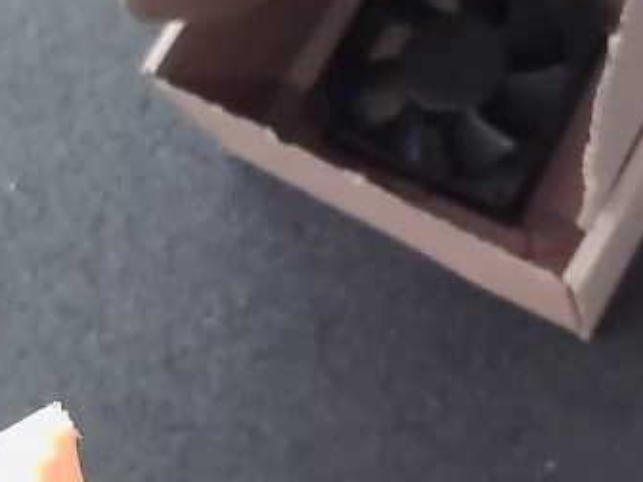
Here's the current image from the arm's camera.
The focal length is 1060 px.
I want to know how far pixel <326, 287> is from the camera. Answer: 0.424 m.
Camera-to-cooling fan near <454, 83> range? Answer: 0.399 m.
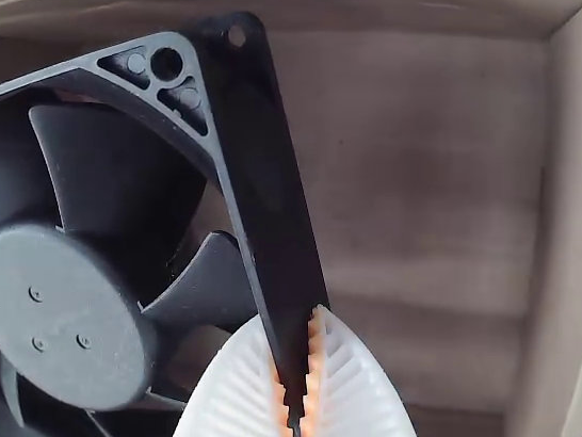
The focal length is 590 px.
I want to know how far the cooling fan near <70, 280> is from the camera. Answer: 0.130 m.
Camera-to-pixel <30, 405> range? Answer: 0.167 m.
